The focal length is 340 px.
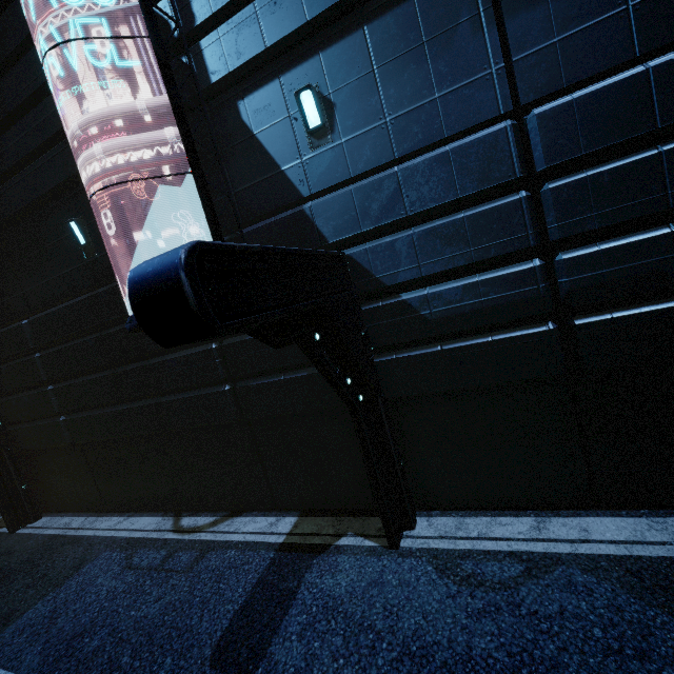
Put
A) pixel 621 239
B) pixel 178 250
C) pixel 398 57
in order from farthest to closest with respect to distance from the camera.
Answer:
pixel 398 57
pixel 621 239
pixel 178 250

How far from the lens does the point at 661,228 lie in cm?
420

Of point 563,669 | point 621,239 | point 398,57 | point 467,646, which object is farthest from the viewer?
point 398,57

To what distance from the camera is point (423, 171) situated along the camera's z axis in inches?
194

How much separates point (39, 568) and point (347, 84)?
39.9 feet

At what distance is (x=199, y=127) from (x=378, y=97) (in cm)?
341

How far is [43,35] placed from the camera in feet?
21.0

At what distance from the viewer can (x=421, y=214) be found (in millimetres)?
5105

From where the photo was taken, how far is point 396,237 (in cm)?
527

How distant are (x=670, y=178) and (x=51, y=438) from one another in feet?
47.0

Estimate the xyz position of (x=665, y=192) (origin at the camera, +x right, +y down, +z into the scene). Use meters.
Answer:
(3.96, -1.75, 4.07)

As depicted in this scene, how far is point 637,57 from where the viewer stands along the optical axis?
4094 mm

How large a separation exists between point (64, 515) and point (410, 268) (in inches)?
506

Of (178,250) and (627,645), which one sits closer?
(178,250)

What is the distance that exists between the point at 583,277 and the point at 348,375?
349 cm

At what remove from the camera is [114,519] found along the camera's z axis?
935 centimetres

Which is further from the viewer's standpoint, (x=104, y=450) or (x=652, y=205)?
(x=104, y=450)

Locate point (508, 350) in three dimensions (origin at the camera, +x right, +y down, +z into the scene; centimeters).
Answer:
(256, 20, 504)

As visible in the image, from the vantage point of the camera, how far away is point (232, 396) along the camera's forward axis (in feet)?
23.4

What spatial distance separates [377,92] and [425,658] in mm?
7549

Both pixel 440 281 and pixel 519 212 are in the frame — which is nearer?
pixel 519 212

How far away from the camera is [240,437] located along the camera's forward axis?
24.6ft

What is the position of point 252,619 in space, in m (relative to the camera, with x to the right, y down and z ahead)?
(-1.26, 4.21, 5.02)
